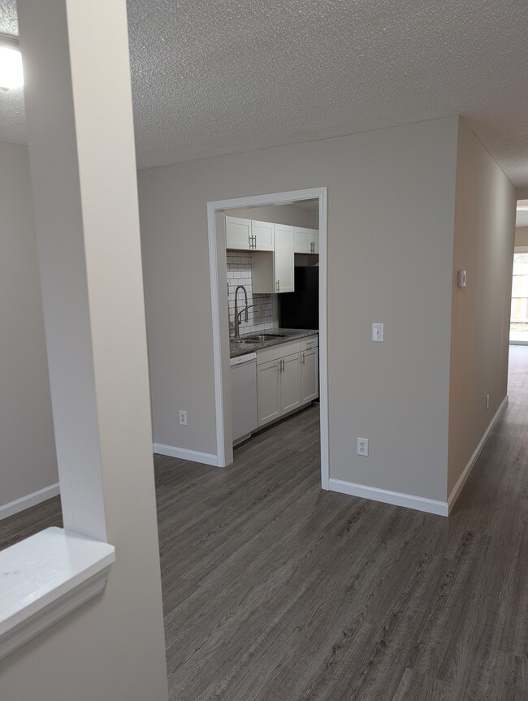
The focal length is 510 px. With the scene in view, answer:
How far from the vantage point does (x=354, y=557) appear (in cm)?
289

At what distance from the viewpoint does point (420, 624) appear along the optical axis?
234cm

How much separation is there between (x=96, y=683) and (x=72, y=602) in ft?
0.79

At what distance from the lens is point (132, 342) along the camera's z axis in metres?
1.07

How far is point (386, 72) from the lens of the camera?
7.34 feet

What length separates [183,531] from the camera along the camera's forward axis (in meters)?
3.21

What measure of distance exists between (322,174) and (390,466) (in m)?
2.03

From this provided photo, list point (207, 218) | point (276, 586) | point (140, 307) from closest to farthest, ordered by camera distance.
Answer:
1. point (140, 307)
2. point (276, 586)
3. point (207, 218)

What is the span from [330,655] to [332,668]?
0.07 m

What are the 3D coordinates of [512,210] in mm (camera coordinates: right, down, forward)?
(2732, -1533, 5582)

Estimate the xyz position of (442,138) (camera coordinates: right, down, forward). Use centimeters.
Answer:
(104, -124, 297)

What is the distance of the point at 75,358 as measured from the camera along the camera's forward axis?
3.30 feet

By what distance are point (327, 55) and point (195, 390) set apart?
2.86 m

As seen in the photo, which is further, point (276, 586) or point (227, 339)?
point (227, 339)

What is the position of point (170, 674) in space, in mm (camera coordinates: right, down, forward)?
(-380, 1323, 2076)

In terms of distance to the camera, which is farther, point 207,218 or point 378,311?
point 207,218

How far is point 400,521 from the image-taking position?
10.7 ft

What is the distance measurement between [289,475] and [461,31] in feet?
10.2

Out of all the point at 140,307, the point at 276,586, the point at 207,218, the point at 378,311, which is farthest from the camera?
the point at 207,218

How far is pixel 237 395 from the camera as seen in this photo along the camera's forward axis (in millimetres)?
4629

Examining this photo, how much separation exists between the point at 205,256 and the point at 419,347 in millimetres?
1821

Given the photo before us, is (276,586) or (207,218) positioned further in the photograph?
(207,218)

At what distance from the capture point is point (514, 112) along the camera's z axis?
2895mm
